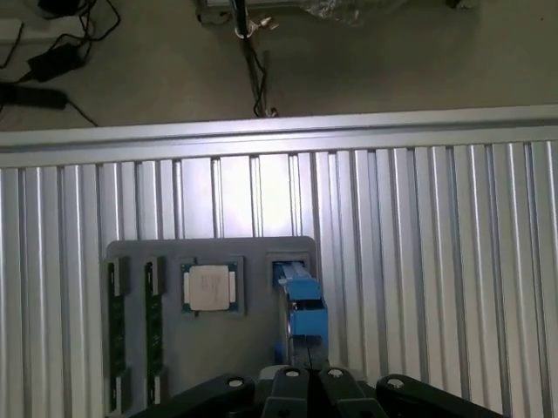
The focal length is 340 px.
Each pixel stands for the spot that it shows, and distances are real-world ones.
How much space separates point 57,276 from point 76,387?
0.112m

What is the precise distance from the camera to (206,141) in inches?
13.77

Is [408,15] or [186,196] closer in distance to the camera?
[186,196]

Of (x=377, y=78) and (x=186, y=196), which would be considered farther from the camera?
(x=377, y=78)

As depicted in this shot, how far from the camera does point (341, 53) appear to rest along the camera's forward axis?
1.200 metres

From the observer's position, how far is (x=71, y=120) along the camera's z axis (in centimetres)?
120.4

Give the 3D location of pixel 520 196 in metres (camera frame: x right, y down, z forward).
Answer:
(0.247, -0.017, 0.346)

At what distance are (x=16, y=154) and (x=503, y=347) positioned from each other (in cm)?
53.2

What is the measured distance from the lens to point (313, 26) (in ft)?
3.962

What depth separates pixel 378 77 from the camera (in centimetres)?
119.4

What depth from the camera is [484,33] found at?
120.7 centimetres

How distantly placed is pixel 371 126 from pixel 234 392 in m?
0.309

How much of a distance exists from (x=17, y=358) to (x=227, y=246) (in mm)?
241

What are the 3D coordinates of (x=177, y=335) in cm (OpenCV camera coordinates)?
(-9.8, 11.9, 33.2)

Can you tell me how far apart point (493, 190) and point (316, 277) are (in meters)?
0.203

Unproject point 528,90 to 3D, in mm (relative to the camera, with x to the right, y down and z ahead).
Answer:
(879, -432, 1191)

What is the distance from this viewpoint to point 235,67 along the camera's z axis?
1.206m

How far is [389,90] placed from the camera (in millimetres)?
1191

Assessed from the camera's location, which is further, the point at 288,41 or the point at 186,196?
the point at 288,41

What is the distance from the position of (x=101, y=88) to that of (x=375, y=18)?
3.256 feet

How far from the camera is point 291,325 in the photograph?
178mm
